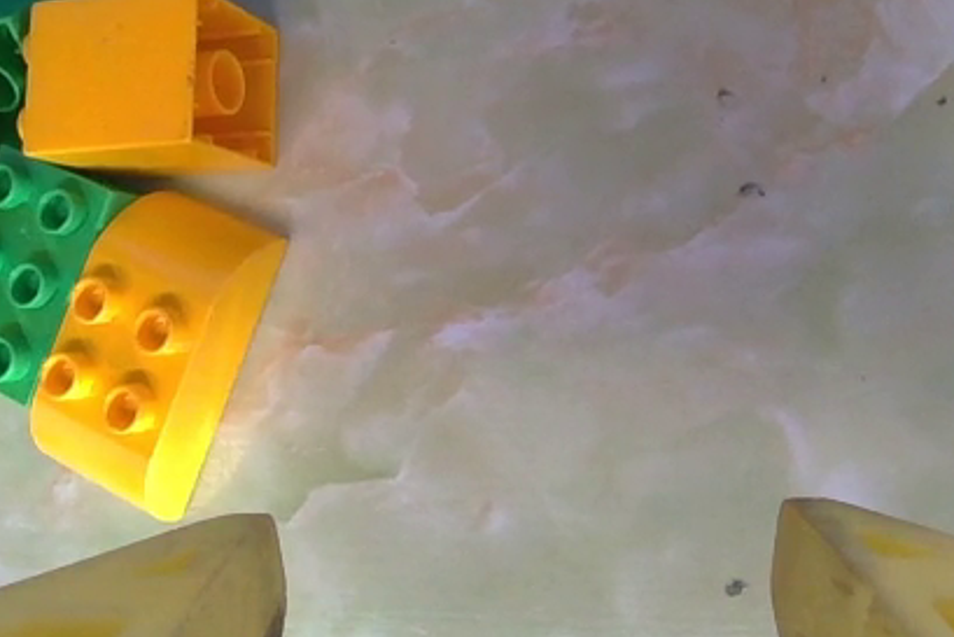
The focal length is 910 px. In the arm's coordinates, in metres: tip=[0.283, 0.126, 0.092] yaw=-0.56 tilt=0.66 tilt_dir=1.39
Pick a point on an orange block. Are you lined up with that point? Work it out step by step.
Orange block: at (148, 78)
Where the gripper would land, going straight down: (647, 461)
Offset right in the picture ≈ -0.085 m
Offset up in the picture ≈ 0.073 m
Picture right, in the arm's axes = (cos(yaw), sin(yaw)) = (cos(-0.56), sin(-0.56)) = (0.847, -0.531)
Picture up, in the arm's axes = (-sin(yaw), cos(yaw)) = (0.531, 0.847)
Move = offset right × picture right + offset up × picture up = -0.085 × (0.847, -0.531) + 0.073 × (0.531, 0.847) = (-0.033, 0.107) m
Target = tip + move = (0.283, 0.126) + (-0.033, 0.107) = (0.250, 0.233) m
Length of the move = √((-0.033)² + 0.107²) = 0.112 m
Lined up (within 0.02 m)? 0.112 ≥ 0.02, so no
